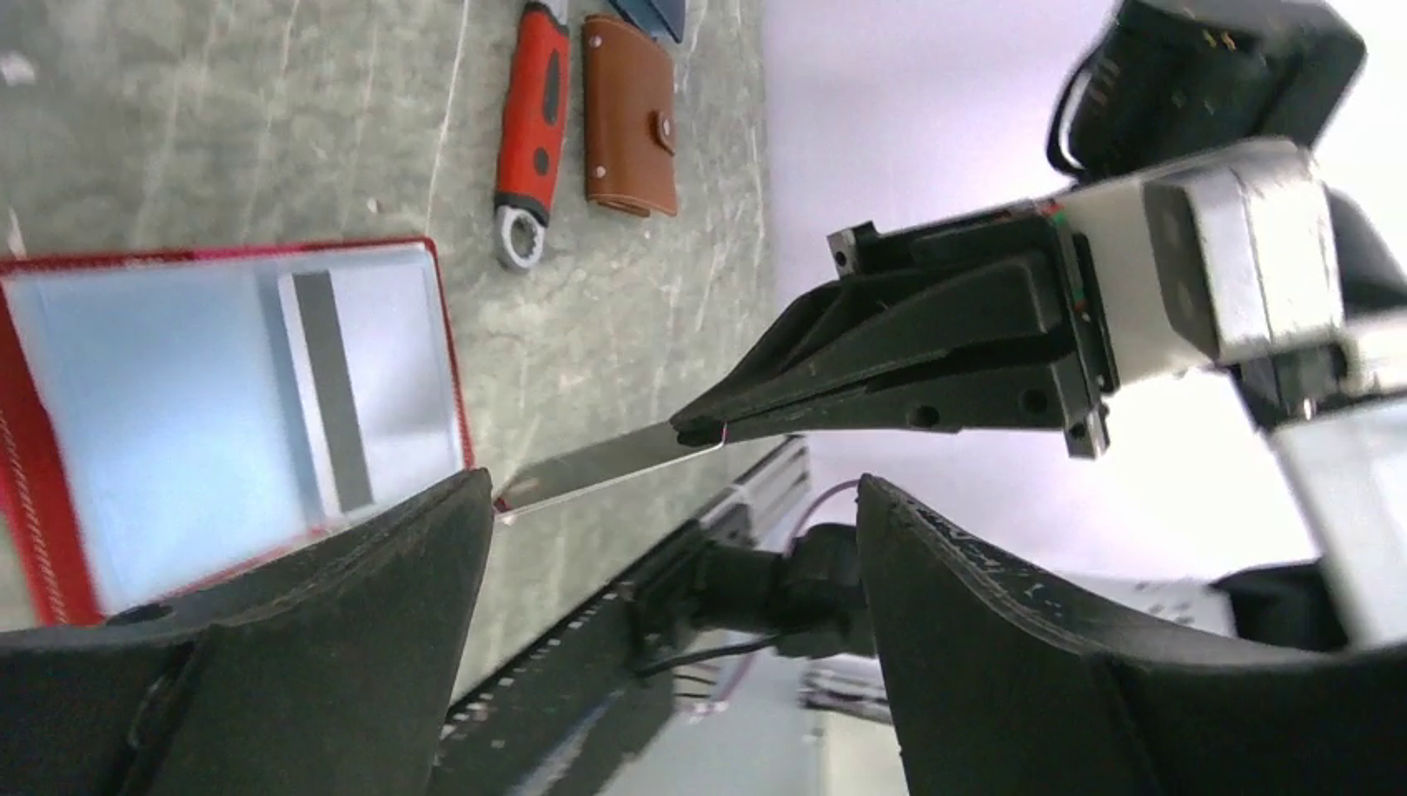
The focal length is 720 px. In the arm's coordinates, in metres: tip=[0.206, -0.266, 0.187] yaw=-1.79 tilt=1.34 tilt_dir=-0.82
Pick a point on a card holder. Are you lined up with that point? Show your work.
Card holder: pixel (628, 78)
Spot straight below the gripper: (190, 465)
Offset right in the image ≈ 0.226 m
Offset up in the image ≈ 0.221 m
Image right, in the arm's axes = (cos(yaw), sin(yaw)) = (cos(-1.79), sin(-1.79)) = (-0.217, -0.976)
Image up, in the arm's axes = (-sin(yaw), cos(yaw)) = (0.976, -0.217)
Move = offset right × image right + offset up × image up = 0.226 × (-0.217, -0.976) + 0.221 × (0.976, -0.217) = (0.167, -0.269) m
Goal = tip + move = (0.206, -0.266) + (0.167, -0.269) = (0.373, -0.535) m
Distance to move = √(0.167² + (-0.269)²) = 0.317 m
Lined up (within 0.02 m)? 0.317 ≥ 0.02, so no
